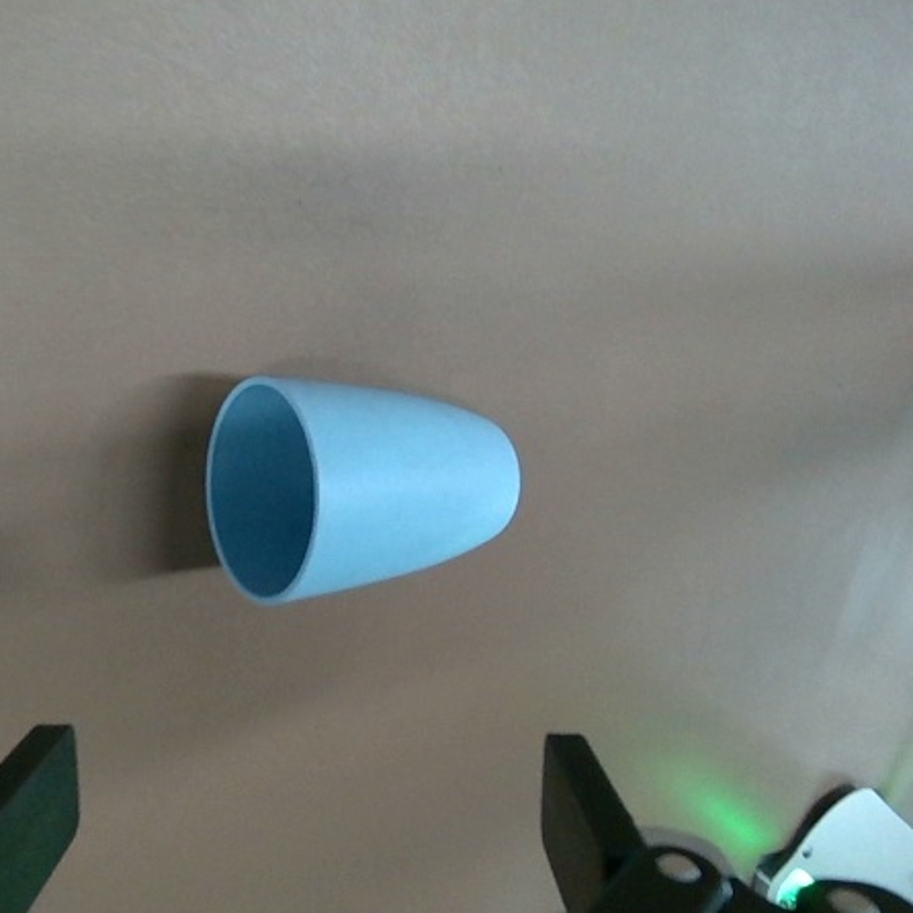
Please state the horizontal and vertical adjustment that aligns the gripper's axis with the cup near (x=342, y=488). 5 mm to the right, 54 mm up
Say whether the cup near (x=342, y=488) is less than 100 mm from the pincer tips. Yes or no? Yes
